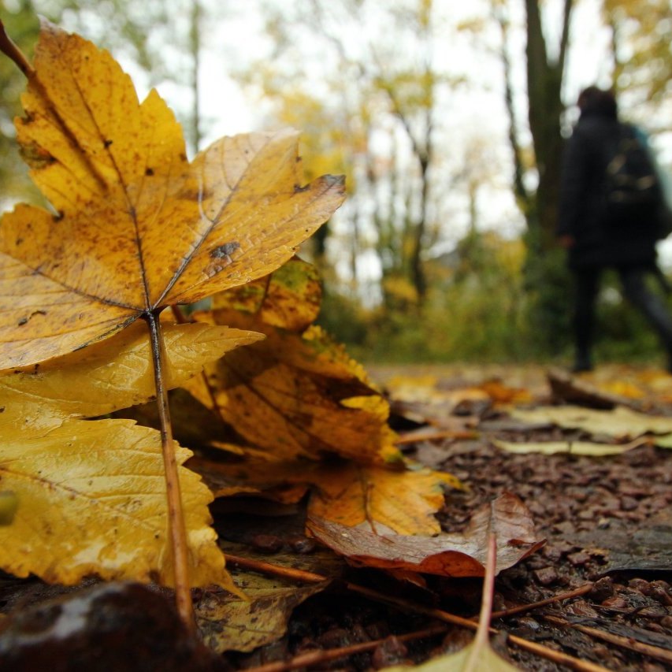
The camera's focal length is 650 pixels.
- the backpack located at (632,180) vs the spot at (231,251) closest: spot at (231,251)
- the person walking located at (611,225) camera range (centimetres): 369.2
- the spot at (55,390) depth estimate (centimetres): 74.9
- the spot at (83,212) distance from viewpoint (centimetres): 82.1
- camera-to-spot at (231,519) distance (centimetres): 90.1
